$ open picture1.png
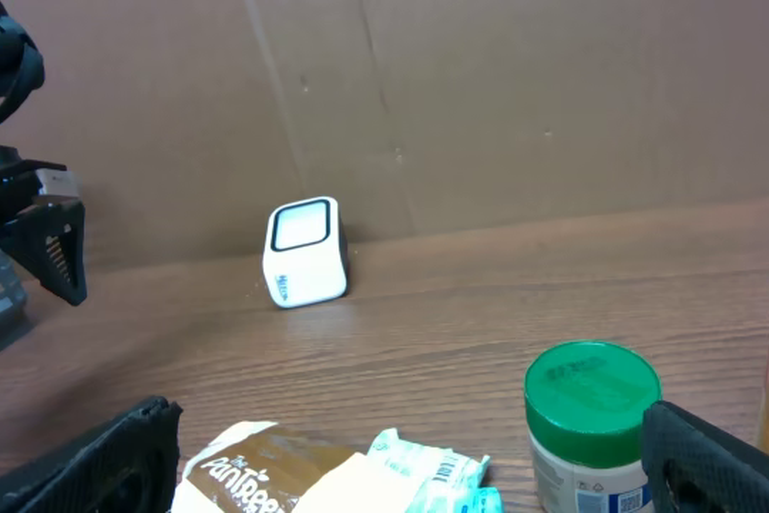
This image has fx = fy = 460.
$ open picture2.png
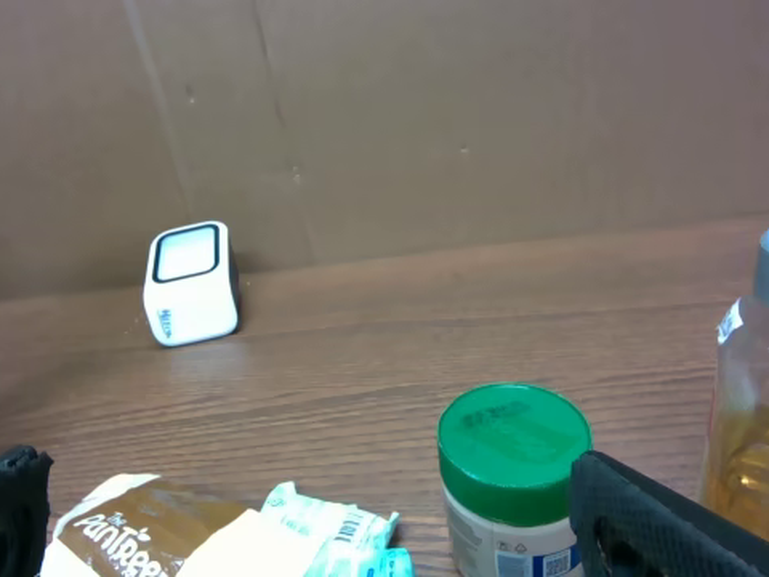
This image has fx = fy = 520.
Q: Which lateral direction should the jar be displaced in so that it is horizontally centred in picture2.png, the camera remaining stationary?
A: Left
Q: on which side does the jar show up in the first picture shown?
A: Right
